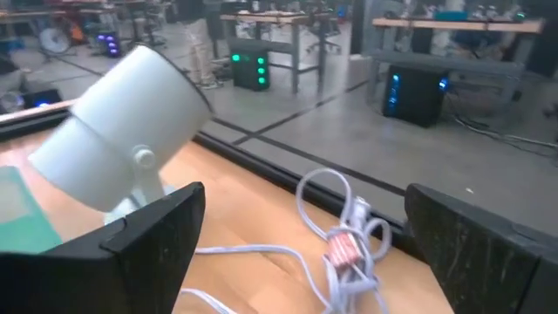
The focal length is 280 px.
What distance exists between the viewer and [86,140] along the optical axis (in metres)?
0.254

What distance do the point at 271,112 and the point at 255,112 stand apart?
17.3 cm

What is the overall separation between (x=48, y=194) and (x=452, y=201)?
49.4 centimetres

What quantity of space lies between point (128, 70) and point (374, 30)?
3.234 metres

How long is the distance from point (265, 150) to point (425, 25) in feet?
6.330

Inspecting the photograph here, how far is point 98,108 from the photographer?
25.6 centimetres

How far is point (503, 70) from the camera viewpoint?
2.234 metres

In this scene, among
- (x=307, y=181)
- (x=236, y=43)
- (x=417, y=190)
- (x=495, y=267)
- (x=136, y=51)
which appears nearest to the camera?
(x=495, y=267)

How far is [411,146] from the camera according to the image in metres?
2.234

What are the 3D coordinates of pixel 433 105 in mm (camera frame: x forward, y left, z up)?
(2470, -1355, 463)

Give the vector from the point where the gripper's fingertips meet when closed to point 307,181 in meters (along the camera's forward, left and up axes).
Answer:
(0.264, -0.026, -0.013)

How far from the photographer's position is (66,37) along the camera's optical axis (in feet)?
12.725

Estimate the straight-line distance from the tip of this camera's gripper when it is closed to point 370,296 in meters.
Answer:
0.190

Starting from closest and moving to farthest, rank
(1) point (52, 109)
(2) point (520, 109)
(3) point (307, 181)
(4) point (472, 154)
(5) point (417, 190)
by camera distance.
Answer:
(5) point (417, 190) < (3) point (307, 181) < (1) point (52, 109) < (4) point (472, 154) < (2) point (520, 109)

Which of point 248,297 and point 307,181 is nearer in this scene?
point 248,297

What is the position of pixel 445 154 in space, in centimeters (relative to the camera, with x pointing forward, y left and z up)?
(211.5, -125.2, 2.3)

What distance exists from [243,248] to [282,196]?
9.8 centimetres

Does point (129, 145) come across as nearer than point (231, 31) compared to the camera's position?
Yes

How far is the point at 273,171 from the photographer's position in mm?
403

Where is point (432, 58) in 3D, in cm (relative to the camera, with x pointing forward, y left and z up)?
(259.1, -140.8, 92.1)

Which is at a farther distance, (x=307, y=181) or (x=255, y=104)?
(x=255, y=104)

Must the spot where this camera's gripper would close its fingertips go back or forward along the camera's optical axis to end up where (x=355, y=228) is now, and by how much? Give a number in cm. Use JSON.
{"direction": "forward", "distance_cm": 15.8}

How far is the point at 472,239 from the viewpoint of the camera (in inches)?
2.85

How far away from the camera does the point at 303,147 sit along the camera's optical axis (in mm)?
2302

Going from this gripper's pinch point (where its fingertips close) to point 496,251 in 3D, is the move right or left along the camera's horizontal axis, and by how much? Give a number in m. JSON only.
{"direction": "right", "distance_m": 0.040}

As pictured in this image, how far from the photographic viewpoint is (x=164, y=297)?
0.081m

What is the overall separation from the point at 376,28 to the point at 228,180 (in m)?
3.090
